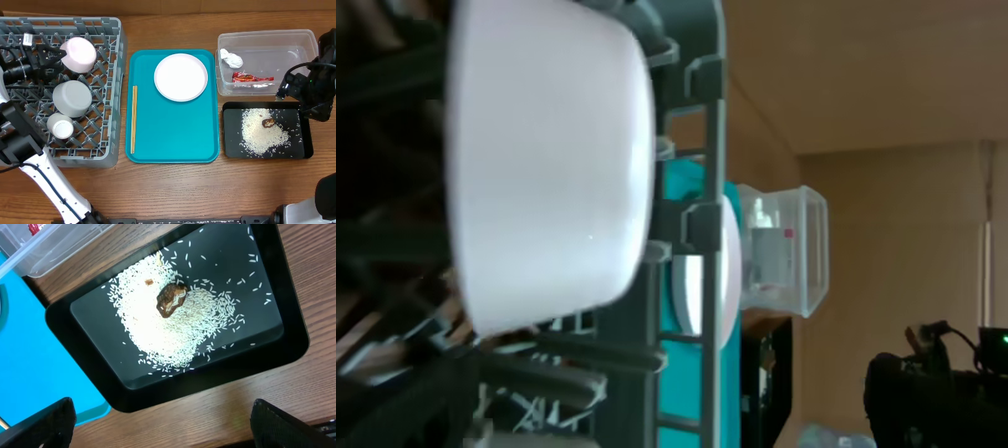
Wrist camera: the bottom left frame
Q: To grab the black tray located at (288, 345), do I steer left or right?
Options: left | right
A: right
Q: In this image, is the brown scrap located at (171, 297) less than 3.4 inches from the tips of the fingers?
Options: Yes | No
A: No
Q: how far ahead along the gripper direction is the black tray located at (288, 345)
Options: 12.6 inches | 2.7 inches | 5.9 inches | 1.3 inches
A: 5.9 inches
